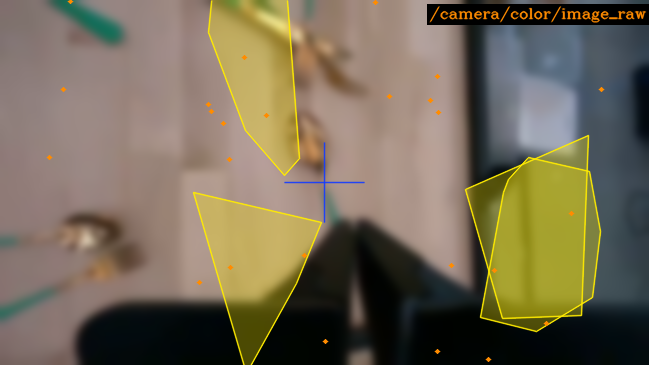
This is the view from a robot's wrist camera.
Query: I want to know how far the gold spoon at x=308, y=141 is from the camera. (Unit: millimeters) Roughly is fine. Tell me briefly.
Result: Roughly 372 millimeters from the viewpoint.
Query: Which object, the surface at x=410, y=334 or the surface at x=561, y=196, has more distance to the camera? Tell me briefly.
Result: The surface at x=561, y=196.
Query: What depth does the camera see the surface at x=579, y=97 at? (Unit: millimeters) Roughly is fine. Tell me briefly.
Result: 2002 millimeters.
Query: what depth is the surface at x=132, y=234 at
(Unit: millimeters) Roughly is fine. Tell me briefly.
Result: Looks like 312 millimeters.
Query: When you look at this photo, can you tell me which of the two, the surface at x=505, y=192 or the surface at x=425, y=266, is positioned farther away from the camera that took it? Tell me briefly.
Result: Probably the surface at x=505, y=192.
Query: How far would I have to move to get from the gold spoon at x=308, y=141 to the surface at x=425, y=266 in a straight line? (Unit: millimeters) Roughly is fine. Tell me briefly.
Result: Just about 310 millimeters.
